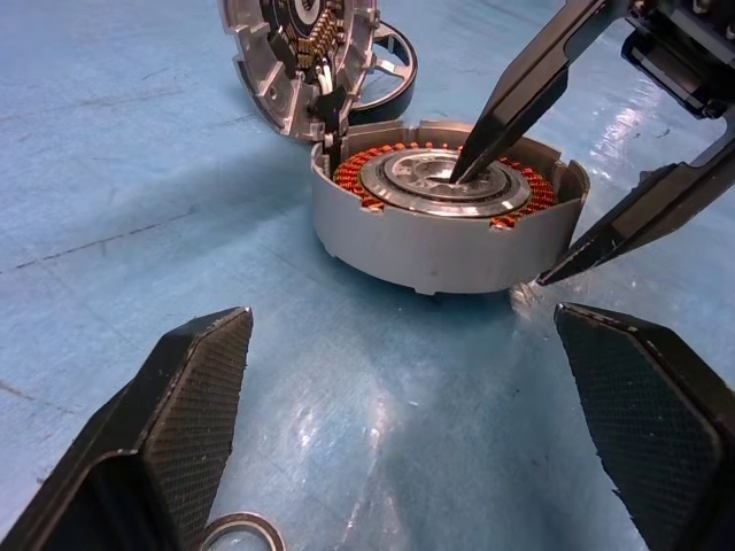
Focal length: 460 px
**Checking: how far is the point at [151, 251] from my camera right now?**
5.9 inches from the camera.

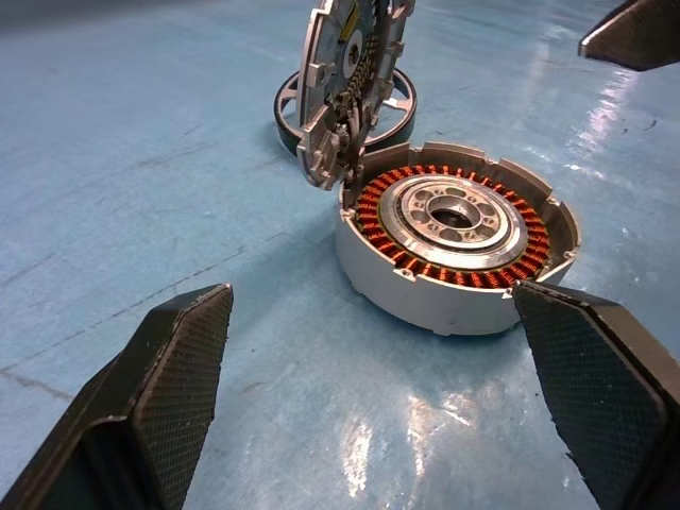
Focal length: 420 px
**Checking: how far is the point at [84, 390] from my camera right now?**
2.5 inches from the camera.

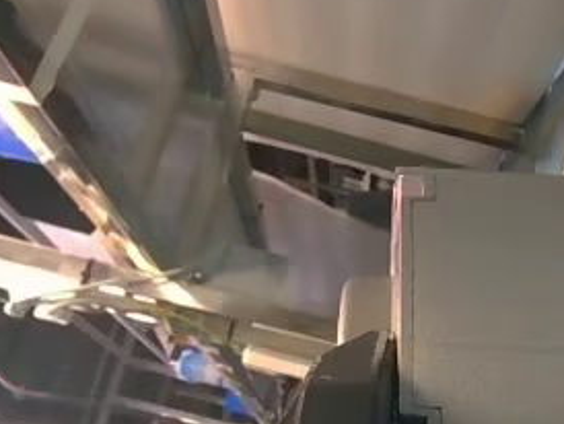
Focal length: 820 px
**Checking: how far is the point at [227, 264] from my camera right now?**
41.0 inches from the camera.

